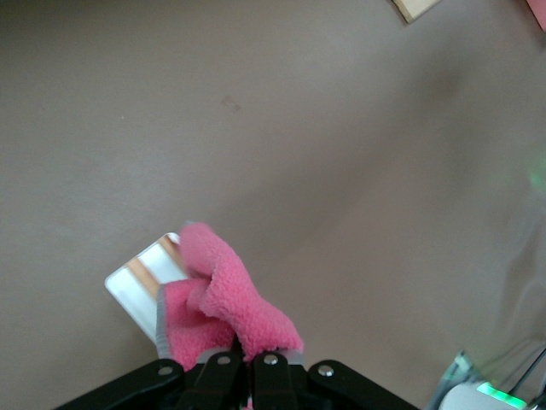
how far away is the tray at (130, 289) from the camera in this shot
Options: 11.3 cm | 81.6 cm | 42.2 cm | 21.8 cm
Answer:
42.2 cm
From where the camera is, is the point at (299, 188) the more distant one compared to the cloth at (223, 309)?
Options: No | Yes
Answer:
Yes
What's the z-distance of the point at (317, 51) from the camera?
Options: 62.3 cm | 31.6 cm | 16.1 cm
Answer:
62.3 cm
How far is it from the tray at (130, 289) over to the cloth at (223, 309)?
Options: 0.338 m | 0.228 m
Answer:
0.338 m
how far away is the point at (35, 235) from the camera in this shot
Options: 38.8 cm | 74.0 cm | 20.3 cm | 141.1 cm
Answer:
38.8 cm
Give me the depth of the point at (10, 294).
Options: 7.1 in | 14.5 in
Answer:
14.5 in
